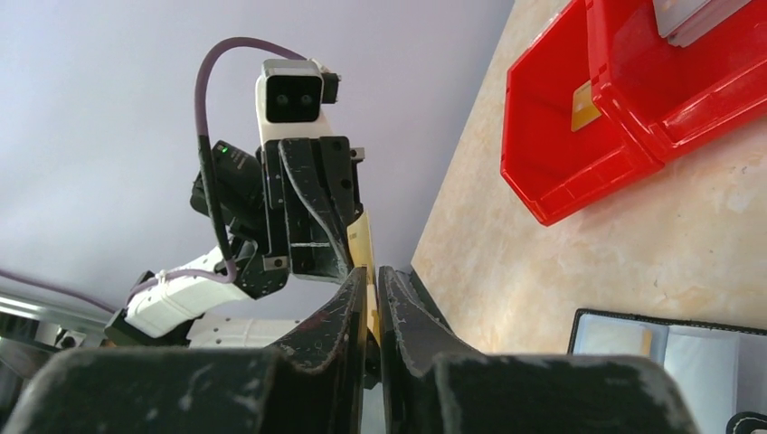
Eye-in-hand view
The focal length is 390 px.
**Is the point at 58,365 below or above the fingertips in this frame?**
Below

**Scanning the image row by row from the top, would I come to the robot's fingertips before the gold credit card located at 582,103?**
No

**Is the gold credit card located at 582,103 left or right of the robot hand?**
Right

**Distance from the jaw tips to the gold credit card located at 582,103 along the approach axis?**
About 27.5 centimetres

